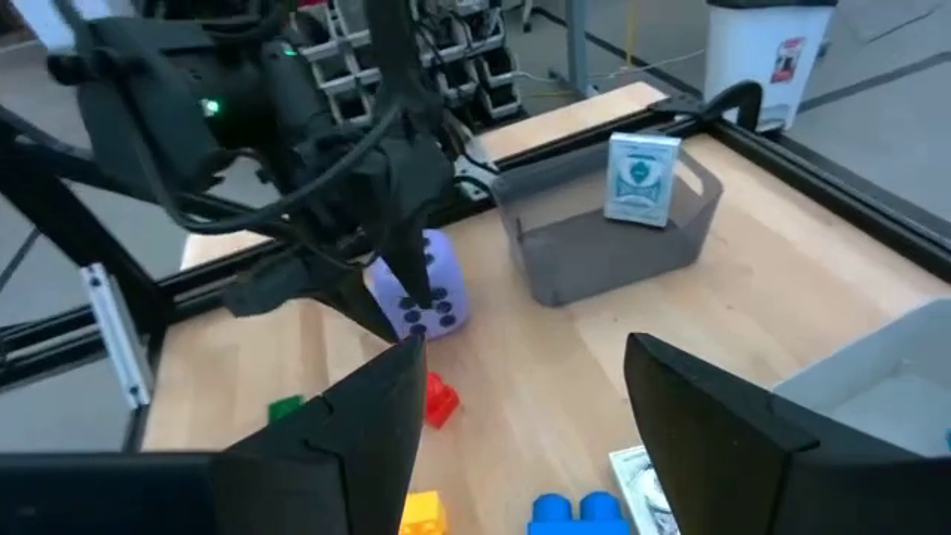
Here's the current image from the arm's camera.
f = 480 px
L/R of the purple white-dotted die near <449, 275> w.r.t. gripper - left
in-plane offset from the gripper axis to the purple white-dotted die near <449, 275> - 4 centimeters left; 10 centimeters down
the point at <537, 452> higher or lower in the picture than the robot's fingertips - lower
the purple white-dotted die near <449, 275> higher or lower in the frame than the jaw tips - higher
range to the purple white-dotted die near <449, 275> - 44 centimeters
